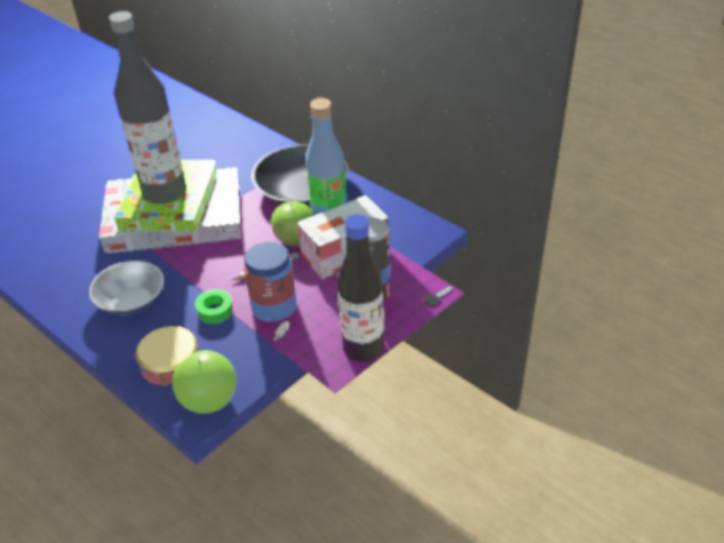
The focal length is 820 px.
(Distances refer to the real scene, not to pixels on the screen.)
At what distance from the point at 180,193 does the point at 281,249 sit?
0.264 meters

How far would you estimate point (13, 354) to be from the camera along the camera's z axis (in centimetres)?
216.7

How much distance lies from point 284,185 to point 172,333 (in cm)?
40.9

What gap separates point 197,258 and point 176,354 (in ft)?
0.793

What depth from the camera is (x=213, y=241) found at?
1.367 m

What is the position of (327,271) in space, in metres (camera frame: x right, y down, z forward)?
(-0.054, 0.000, 1.286)

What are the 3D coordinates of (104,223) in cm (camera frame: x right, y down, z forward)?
(-42.0, -7.8, 135.7)

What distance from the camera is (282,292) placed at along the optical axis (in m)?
1.187

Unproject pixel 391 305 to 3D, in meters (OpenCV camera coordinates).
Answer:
(0.045, 0.051, 1.242)

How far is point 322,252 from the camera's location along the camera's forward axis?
125.6 centimetres

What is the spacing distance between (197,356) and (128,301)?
0.787 feet

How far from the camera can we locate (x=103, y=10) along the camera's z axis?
7.599ft

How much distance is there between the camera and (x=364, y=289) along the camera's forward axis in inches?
41.93

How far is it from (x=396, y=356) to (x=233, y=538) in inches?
24.64

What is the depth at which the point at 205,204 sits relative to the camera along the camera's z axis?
1381 millimetres

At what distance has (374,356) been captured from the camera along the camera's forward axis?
45.54 inches

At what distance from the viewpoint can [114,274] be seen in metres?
1.283

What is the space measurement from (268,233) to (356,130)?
52.5 centimetres
